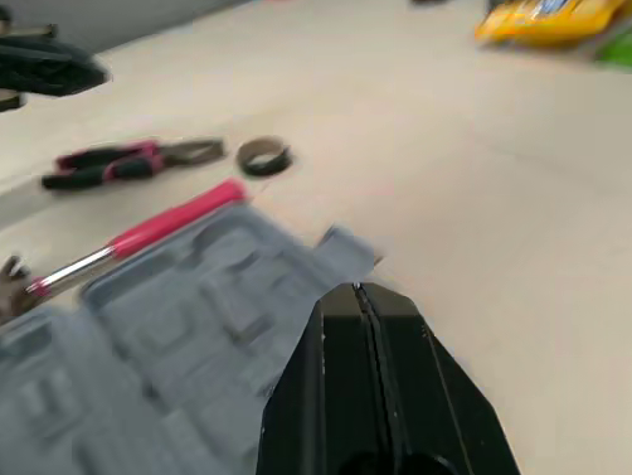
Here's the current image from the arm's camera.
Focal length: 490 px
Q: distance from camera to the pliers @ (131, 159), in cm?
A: Depth: 41.5 cm.
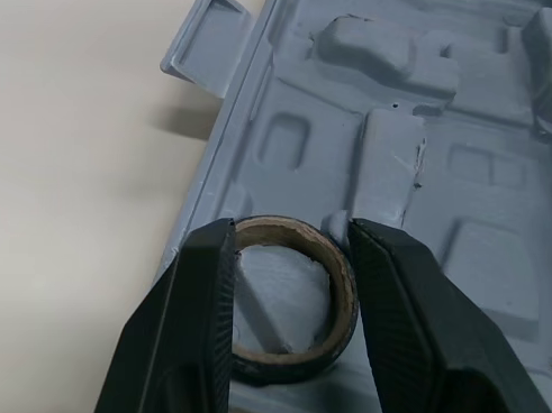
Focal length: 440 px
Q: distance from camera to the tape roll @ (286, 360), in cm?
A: Depth: 9.6 cm.
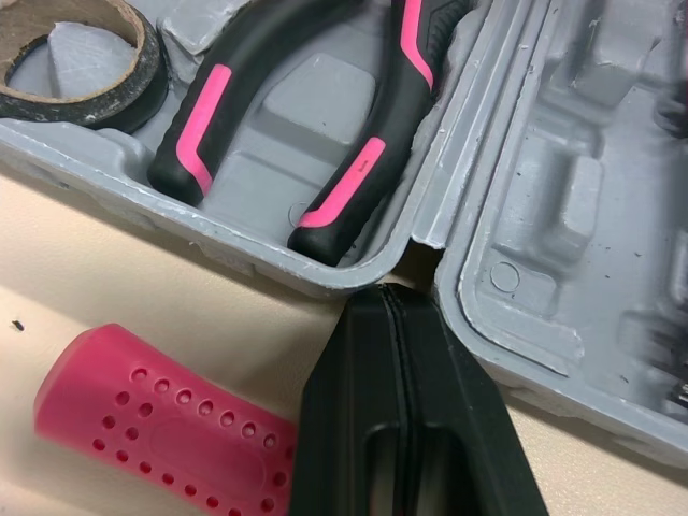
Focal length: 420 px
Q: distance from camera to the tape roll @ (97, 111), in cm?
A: Depth: 9.1 cm.
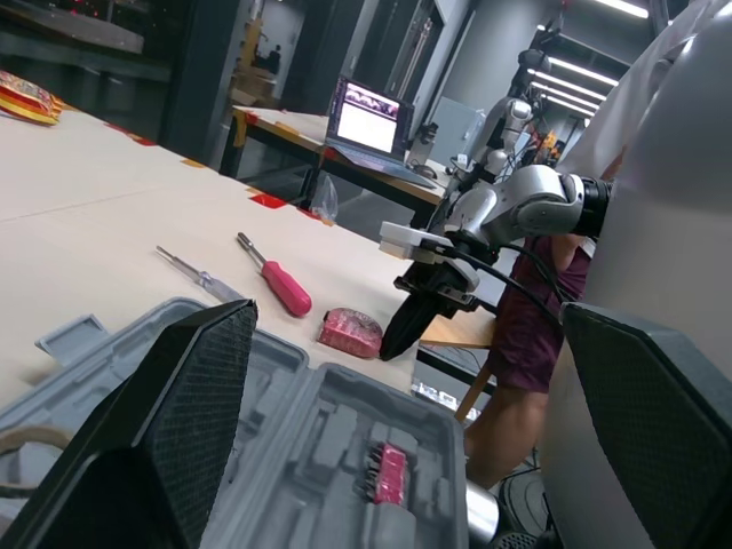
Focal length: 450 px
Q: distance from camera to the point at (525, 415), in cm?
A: Depth: 102.2 cm.
